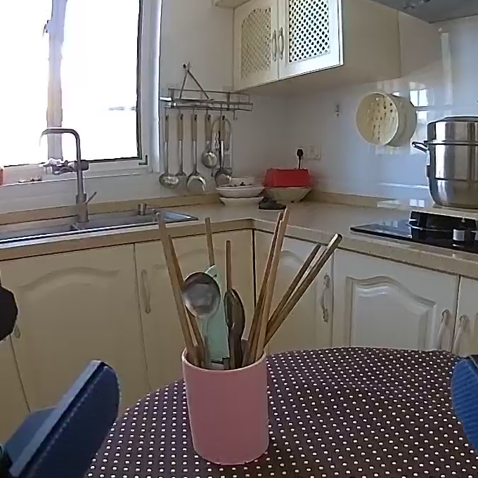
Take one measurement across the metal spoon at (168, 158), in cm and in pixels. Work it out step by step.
True span ≈ 33.8 cm
Edges: (168, 112), (168, 187)
Apparent span = 187 - 112 = 75 px
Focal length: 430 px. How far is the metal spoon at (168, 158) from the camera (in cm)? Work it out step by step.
Distance = focal length · true span / apparent span = 430 · 33.8 / 75 = 193.8 cm
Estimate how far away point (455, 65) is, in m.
1.404
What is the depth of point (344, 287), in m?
1.187
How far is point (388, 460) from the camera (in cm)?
38.8
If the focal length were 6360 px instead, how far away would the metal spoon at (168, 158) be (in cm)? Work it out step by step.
Distance = focal length · true span / apparent span = 6360 · 33.8 / 75 = 2866.2 cm
